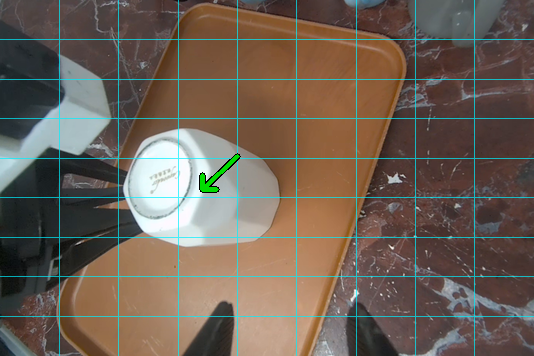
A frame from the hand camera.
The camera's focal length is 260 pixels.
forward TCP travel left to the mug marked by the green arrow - 0.07 meters.
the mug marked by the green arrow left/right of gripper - Left.
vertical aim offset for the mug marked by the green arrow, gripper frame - 0.01 meters up.
